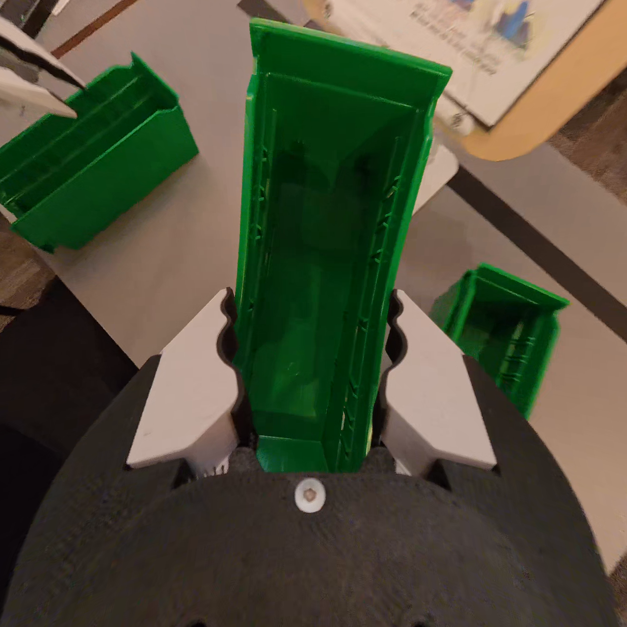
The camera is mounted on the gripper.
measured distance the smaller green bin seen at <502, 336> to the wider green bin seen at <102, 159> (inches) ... 23.2
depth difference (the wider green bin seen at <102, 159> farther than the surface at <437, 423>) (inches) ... 11.1
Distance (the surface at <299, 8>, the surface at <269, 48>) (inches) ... 23.2
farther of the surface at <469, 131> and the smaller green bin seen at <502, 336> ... smaller green bin seen at <502, 336>
